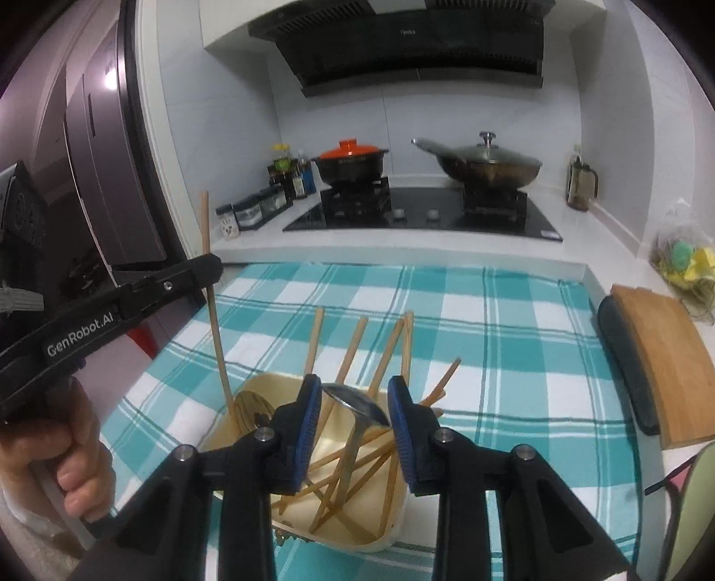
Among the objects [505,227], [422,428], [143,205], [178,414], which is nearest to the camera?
[422,428]

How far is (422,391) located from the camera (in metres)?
0.341

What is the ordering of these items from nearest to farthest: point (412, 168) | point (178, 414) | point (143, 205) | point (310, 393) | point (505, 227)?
point (310, 393) < point (178, 414) < point (505, 227) < point (143, 205) < point (412, 168)

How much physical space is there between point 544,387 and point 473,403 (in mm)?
111

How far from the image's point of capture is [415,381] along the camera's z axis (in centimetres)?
35.7

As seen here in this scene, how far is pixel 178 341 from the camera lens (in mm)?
512

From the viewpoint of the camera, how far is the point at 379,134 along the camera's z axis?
91.0cm

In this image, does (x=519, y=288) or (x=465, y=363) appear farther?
(x=519, y=288)

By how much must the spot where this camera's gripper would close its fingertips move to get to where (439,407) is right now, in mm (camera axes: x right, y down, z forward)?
(107, 86, 188)

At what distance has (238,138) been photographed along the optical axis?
0.794 meters

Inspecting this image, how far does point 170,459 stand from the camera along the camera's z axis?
0.061 meters

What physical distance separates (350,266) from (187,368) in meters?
0.414

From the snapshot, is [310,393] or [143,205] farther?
[143,205]

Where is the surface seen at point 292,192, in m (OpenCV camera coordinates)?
(-0.242, -0.473, 1.023)

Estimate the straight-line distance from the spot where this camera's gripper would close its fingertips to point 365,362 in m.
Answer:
0.273

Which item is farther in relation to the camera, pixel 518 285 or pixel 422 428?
pixel 518 285

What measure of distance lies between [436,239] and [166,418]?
0.634m

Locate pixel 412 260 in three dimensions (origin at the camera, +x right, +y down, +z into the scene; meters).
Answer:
(0.128, -0.104, 0.574)

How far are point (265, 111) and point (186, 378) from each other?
1.054 meters

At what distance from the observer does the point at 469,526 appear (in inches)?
1.79

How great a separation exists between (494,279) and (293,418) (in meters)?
0.524

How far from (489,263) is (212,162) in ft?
2.801

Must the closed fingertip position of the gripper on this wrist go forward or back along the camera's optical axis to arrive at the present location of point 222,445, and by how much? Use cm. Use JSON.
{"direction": "forward", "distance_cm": 6.8}

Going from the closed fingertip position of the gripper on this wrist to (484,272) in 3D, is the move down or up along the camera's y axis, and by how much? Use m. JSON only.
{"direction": "up", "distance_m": 0.113}

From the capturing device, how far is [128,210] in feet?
2.379

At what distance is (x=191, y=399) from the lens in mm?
379

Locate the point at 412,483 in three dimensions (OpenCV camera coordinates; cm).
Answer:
(1.8, 5.2, 6.9)
